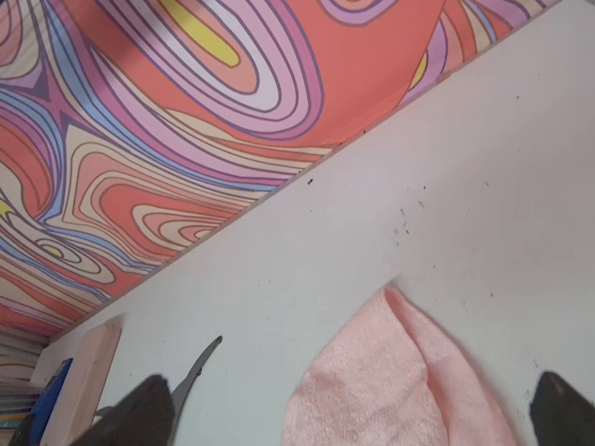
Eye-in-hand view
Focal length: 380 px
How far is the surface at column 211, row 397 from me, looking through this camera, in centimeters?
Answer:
around 49.7 cm
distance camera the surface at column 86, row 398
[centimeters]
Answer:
around 64.3 cm
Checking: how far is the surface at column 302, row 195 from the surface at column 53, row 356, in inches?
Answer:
around 24.1 in
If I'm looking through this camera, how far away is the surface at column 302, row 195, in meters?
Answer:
around 0.564 m
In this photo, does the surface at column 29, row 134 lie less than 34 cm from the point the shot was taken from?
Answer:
no
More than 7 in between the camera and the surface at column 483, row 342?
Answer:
yes
